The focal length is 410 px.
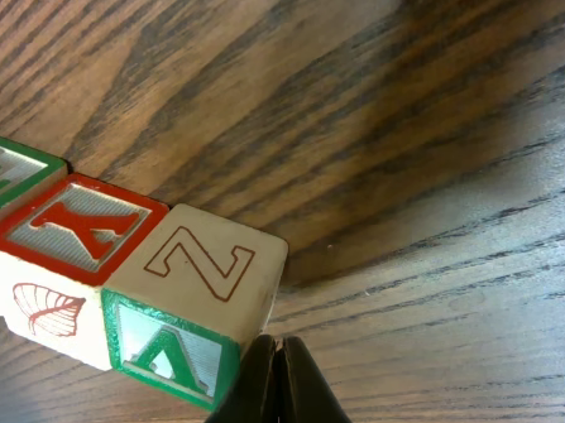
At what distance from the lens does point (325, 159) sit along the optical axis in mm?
83

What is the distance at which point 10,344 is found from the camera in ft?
0.58

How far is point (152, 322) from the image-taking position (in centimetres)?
7.9

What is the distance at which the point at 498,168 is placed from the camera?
0.242ft

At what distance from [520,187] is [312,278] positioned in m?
0.05

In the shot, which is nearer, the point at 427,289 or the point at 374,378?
the point at 427,289

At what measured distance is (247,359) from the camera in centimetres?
7.9

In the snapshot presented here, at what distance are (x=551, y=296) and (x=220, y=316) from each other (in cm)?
6.8

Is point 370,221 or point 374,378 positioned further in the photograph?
point 374,378

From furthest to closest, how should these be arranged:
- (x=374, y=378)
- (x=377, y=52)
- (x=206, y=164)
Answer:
(x=374, y=378), (x=206, y=164), (x=377, y=52)

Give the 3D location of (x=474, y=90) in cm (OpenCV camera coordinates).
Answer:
(3.2, -2.0, 6.8)

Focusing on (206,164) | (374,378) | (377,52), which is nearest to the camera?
(377,52)

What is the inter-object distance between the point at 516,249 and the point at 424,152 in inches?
1.10

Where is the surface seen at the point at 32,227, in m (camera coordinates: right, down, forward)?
(-0.055, 0.004, 0.088)

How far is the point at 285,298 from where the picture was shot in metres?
0.11

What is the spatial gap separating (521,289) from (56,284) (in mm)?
96

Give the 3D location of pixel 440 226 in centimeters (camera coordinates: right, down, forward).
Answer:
(3.2, 0.3, 8.4)

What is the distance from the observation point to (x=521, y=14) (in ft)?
0.20

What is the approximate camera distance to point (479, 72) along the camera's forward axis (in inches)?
2.61

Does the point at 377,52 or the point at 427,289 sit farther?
the point at 427,289

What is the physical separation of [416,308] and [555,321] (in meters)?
0.03

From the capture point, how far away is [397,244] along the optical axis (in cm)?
8.9
